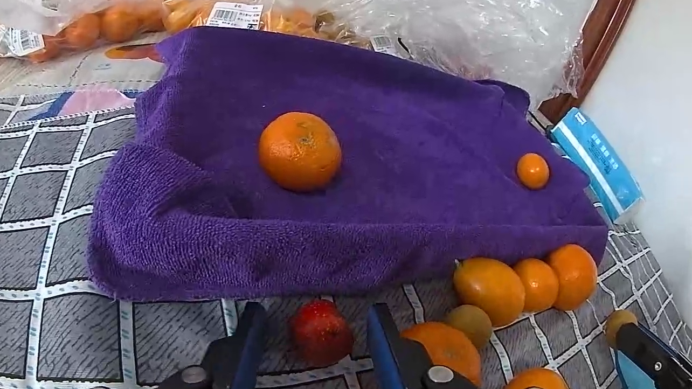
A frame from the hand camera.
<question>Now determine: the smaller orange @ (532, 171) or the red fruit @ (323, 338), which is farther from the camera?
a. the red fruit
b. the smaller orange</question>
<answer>b. the smaller orange</answer>
